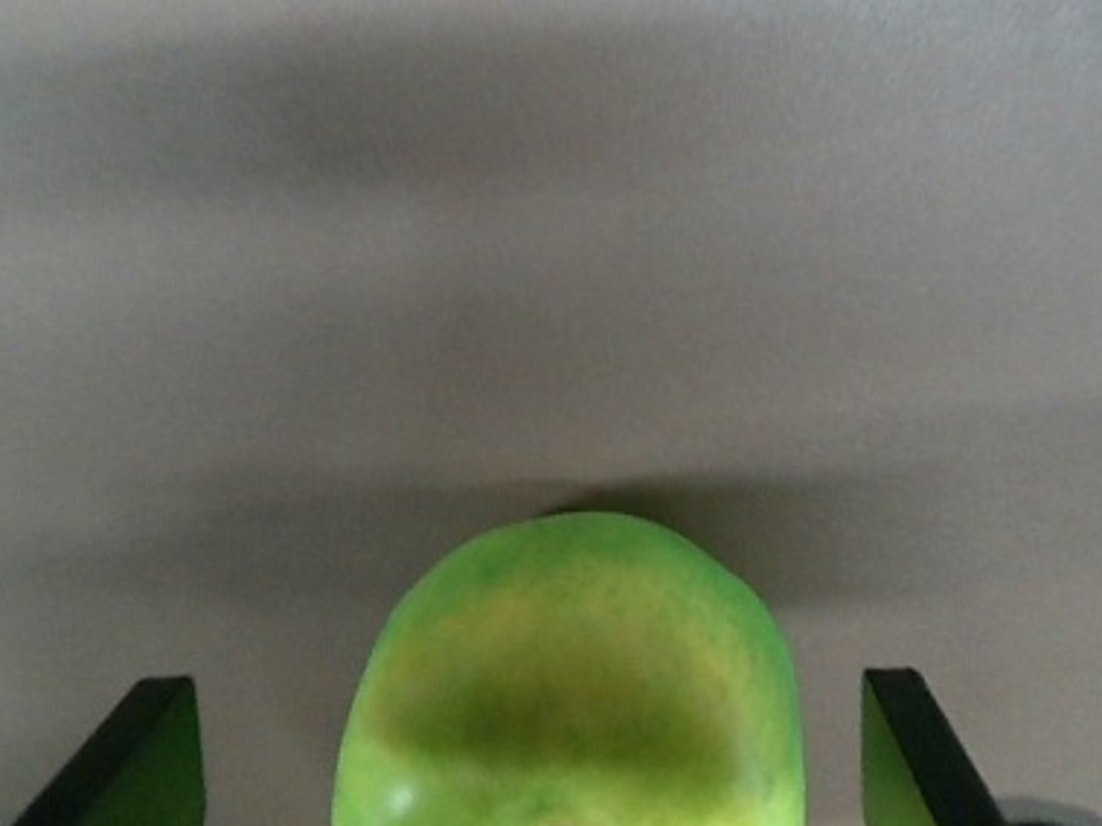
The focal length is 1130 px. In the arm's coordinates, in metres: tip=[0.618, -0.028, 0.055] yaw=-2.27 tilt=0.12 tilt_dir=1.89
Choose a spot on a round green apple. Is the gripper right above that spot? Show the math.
Round green apple: pixel (571, 780)
Spot straight below the gripper: (531, 693)
Gap right in the picture ≈ 0.006 m
Gap up in the picture ≈ -0.009 m
Picture right, in the arm's axes = (cos(yaw), sin(yaw)) = (cos(-2.27), sin(-2.27)) = (-0.644, -0.765)
Picture up, in the arm's axes = (-sin(yaw), cos(yaw)) = (0.765, -0.644)
Move = gap right × picture right + gap up × picture up = 0.006 × (-0.644, -0.765) + (-0.009) × (0.765, -0.644) = (-0.011, 0.001) m
New position = tip + move = (0.618, -0.028) + (-0.011, 0.001) = (0.607, -0.027) m
Length of the move = √((-0.011)² + 0.001²) = 0.011 m
Lined up (within 0.02 m)? 0.011 < 0.02, so yes
